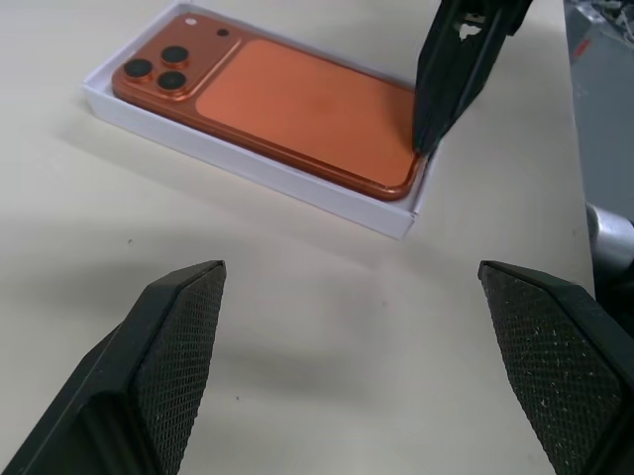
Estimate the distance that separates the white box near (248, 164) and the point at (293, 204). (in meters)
Measured point to point, the white box near (248, 164) and the point at (293, 204) are 0.029 meters apart.

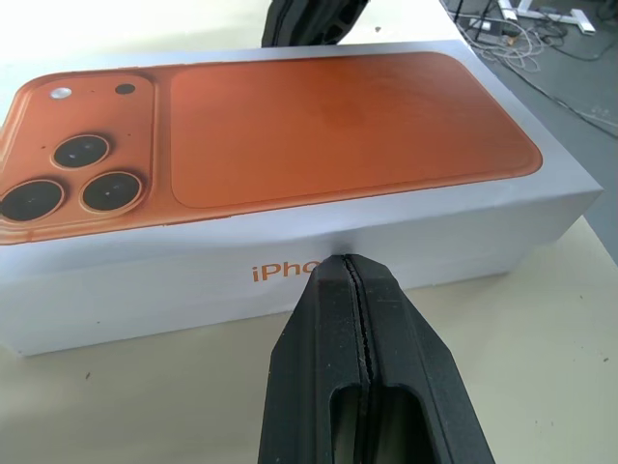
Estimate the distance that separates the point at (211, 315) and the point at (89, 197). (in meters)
Measured point to point, the point at (211, 315) and the point at (89, 197) are 0.048 meters apart.

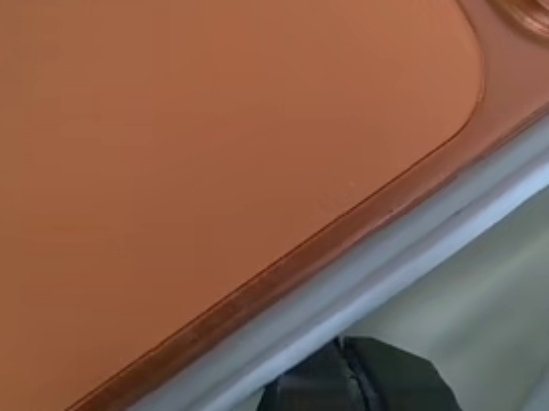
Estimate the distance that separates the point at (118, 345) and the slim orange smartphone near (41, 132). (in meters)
Measured point to point, the point at (118, 345) and the slim orange smartphone near (41, 132) are 0.023 meters apart.

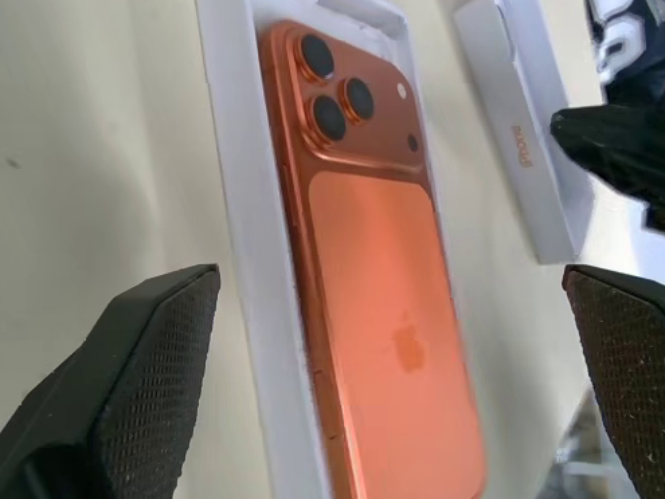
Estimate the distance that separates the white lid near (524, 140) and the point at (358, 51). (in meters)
Measured point to point, the white lid near (524, 140) and the point at (358, 51) are 0.182 meters apart.

